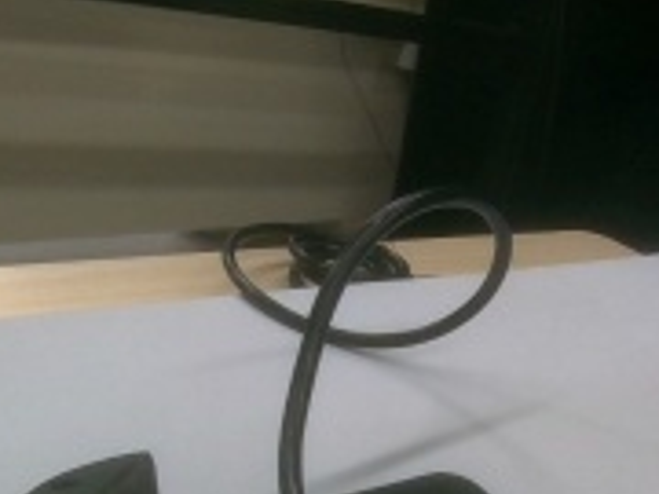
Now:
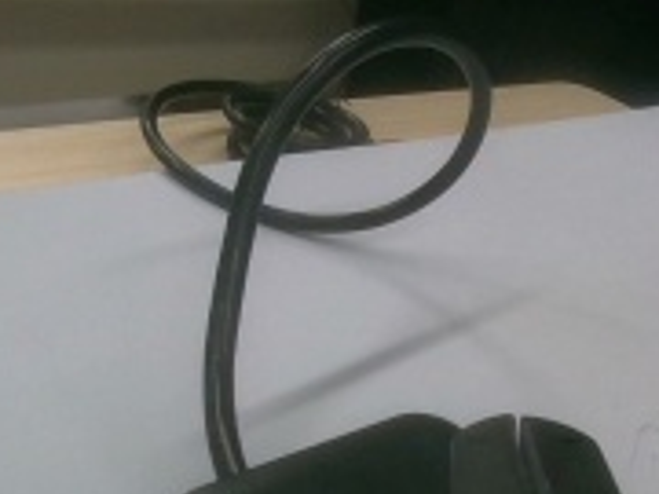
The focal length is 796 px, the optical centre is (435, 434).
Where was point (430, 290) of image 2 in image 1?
[457, 398]
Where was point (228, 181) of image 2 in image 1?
[299, 304]
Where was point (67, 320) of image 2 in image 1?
[164, 408]
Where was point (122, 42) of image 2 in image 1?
[188, 184]
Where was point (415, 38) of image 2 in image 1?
[452, 202]
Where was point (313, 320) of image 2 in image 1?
[360, 417]
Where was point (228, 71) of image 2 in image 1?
[280, 211]
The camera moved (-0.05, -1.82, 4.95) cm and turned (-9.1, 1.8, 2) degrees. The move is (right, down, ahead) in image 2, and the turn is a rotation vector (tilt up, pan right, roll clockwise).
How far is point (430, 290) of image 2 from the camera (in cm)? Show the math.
Same point in image 1: (457, 398)
Lens distortion: small
Without the rotation = (457, 398) rotated by (9.1, -1.8, -2) degrees = (429, 269)
Shift in y = 269 - 290 = -21 px
Pixels from centre = 269 - 434 = -165 px
Depth = (focal length * move down - pixels from centre * move ahead) / shift = (796 * (-1.82) - (-165) * 4.95) / (-21) = (-1448.72 - (-816.75)) / (-21) = -631.97 / (-21) = 30.1 cm
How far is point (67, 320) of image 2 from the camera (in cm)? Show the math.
Same point in image 1: (164, 408)
Lens distortion: small
Without the rotation = (164, 408) rotated by (9.1, -1.8, -2) degrees = (128, 289)
Shift in x = 128 - 67 = 61 px
Pixels from centre = 128 - 435 = -307 px
Depth = (focal length * move right - pixels from centre * move ahead) / shift = (796 * (-0.05) - (-307) * 4.95) / 61 = (-39.8 - (-1519.65)) / 61 = 1479.85 / 61 = 24.3 cm
